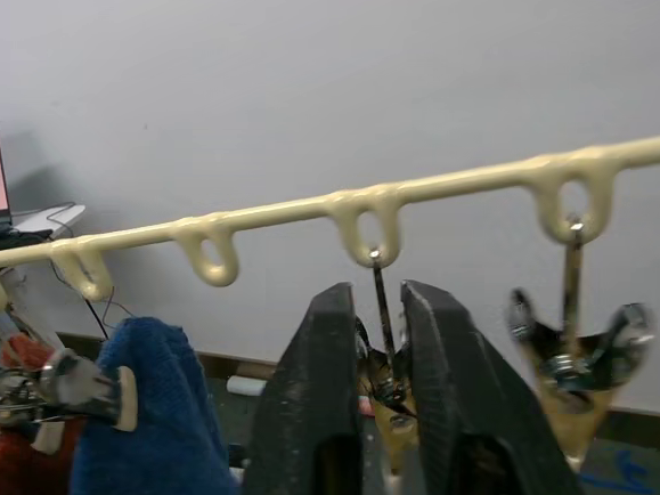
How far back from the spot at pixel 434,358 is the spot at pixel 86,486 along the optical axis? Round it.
7 cm
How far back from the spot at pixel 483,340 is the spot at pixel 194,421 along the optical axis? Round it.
10 cm
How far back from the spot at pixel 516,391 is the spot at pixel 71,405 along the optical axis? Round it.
8 cm
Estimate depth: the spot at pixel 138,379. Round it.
17 cm
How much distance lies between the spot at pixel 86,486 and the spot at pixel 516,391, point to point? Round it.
14 cm
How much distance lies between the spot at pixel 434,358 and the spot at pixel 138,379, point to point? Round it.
13 cm
